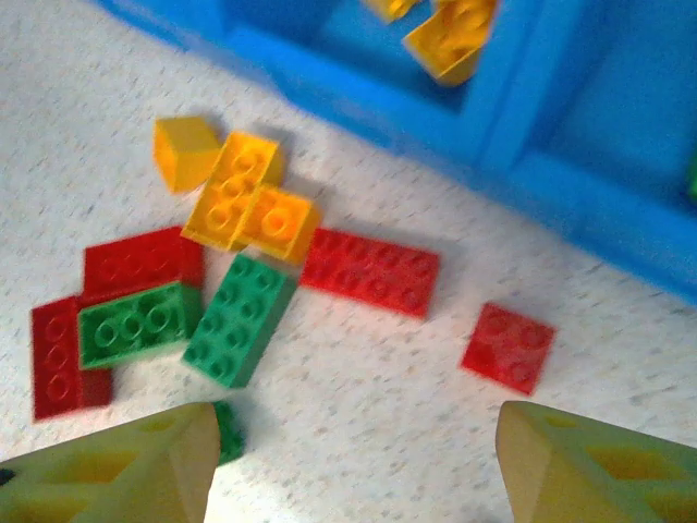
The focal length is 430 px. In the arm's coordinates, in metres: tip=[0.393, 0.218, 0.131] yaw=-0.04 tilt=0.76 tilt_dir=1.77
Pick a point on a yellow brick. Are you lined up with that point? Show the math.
Yellow brick: pixel (187, 146)
Where the gripper would land if it went straight down: (408, 403)
Error right in the picture ≈ -0.116 m
Error up in the picture ≈ 0.138 m
Picture right, in the arm's axes = (cos(yaw), sin(yaw)) = (cos(-0.04), sin(-0.04)) = (0.999, -0.040)
Picture up, in the arm's axes = (-sin(yaw), cos(yaw)) = (0.040, 0.999)
Move = error right * picture right + error up * picture up = -0.116 * (0.999, -0.040) + 0.138 * (0.040, 0.999) = (-0.110, 0.143) m
New position = tip + move = (0.393, 0.218) + (-0.110, 0.143) = (0.283, 0.361) m
Distance to move = sqrt((-0.110)^2 + 0.143^2) = 0.180 m
Lined up (within 0.02 m)? 0.180 >= 0.02, so no
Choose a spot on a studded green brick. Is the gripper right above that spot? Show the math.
Studded green brick: pixel (231, 433)
Where the gripper would land if it went straight down: (408, 403)
Error right in the picture ≈ -0.089 m
Error up in the picture ≈ -0.015 m
Picture right, in the arm's axes = (cos(yaw), sin(yaw)) = (cos(-0.04), sin(-0.04)) = (0.999, -0.040)
Picture up, in the arm's axes = (-sin(yaw), cos(yaw)) = (0.040, 0.999)
Move = error right * picture right + error up * picture up = -0.089 * (0.999, -0.040) + (-0.015) * (0.040, 0.999) = (-0.090, -0.011) m
New position = tip + move = (0.393, 0.218) + (-0.090, -0.011) = (0.303, 0.207) m
Distance to move = sqrt((-0.090)^2 + (-0.011)^2) = 0.091 m
Lined up (within 0.02 m)? 0.091 >= 0.02, so no
